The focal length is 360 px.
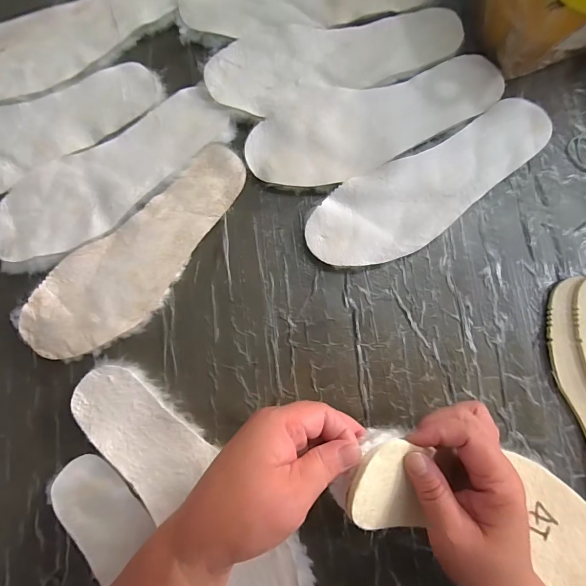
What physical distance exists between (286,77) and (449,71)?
0.163 metres

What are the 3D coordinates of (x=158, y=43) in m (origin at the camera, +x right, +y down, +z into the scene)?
(-0.143, -0.266, 0.387)

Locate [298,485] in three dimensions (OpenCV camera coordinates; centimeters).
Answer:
(0.3, 11.0, 20.8)

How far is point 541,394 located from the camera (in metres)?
0.333

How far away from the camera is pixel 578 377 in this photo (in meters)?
0.328

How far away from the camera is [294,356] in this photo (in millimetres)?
345

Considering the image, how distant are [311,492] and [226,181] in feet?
0.906

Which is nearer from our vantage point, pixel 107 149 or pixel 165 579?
pixel 165 579

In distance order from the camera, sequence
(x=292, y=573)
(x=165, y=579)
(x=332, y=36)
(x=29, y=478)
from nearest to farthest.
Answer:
(x=165, y=579) < (x=292, y=573) < (x=29, y=478) < (x=332, y=36)

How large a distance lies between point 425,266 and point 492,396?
0.444ft

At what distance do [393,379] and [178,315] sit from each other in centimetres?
21.4

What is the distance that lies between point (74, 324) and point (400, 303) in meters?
0.306

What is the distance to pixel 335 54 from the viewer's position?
363mm

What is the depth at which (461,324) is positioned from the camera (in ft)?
1.132

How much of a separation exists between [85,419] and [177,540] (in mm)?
171

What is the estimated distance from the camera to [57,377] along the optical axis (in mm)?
343

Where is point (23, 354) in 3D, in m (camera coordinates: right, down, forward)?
(-0.256, 0.058, 0.344)

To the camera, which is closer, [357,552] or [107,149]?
[357,552]

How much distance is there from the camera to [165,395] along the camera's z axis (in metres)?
0.335

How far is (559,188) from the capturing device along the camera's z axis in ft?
1.175

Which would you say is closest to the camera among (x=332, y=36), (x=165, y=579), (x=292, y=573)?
(x=165, y=579)

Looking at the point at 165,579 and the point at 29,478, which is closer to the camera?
the point at 165,579

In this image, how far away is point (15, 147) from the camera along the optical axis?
35.7 cm
